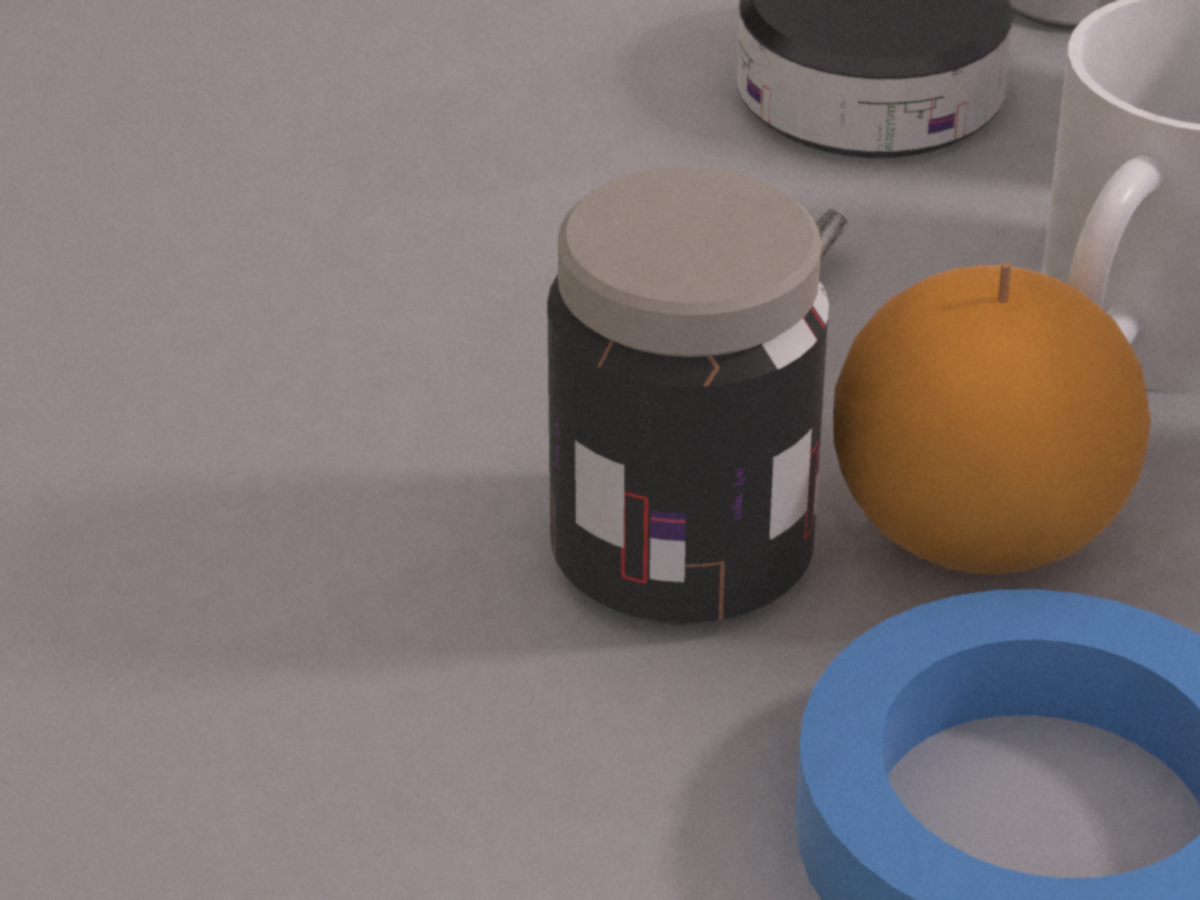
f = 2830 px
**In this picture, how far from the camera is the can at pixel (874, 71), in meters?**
The can at pixel (874, 71) sits about 0.849 metres away.

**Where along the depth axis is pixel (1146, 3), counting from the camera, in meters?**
Roughly 0.780 metres from the viewpoint.

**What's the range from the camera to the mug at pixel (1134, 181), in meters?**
Approximately 0.724 metres.

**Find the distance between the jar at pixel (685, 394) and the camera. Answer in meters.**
0.648 metres from the camera.

